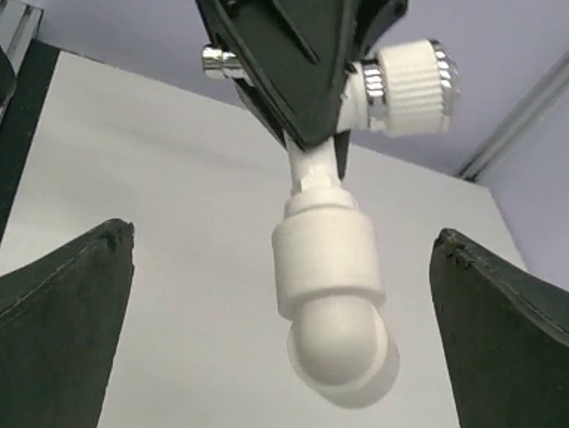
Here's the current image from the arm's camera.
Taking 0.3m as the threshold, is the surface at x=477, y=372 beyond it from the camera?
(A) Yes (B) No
B
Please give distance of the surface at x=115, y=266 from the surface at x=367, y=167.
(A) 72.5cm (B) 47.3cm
A
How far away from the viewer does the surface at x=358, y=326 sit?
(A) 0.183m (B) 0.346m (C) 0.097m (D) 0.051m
A
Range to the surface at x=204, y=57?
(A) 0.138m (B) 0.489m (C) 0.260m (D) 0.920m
C
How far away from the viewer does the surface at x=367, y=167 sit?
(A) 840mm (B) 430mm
A
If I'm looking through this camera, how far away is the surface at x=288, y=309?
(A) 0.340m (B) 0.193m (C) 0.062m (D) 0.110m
B
